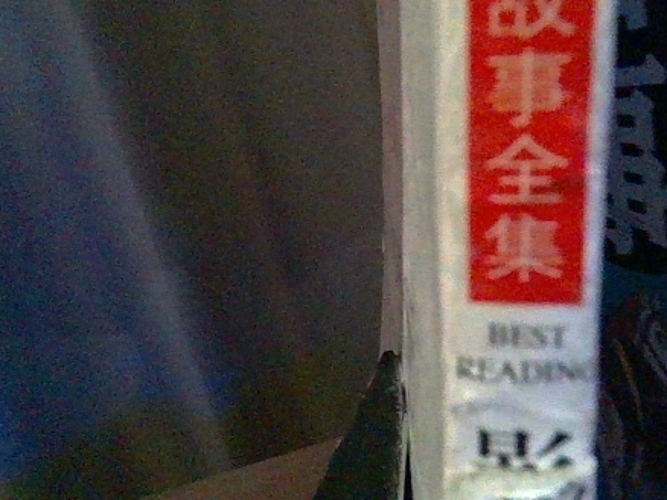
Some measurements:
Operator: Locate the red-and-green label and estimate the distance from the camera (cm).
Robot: I don't see the red-and-green label anywhere in the frame.
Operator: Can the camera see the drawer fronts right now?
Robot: nope
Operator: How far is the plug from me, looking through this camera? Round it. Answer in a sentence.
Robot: The camera can't see the plug from here.
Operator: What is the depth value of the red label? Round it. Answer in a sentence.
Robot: The picture puts the red label at a depth of 6 cm.
